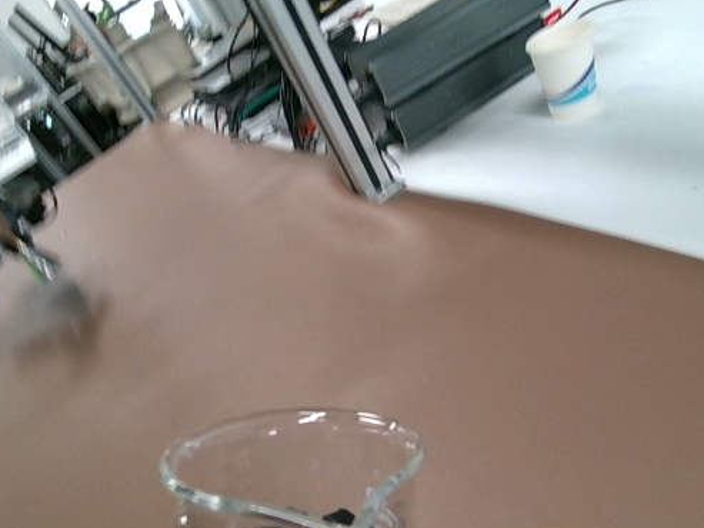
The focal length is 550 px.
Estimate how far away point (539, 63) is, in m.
0.59
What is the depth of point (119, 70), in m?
1.47
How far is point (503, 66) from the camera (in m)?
0.72
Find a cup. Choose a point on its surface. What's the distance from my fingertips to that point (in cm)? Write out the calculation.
Where the fingertips would meet: at (320, 512), depth ≈ 16.4 cm
Cup: at (561, 49), depth ≈ 56.7 cm
Ahead = object depth − fingertip depth = 56.7 − 16.4 = 40.3 cm
Right of the fingertips ≈ 22.2 cm
Down from the fingertips ≈ -33.1 cm
Total distance = √(ahead² + right² + down²) = √(40.3² + 22.2² + (-33.1)²) = 56.7 cm
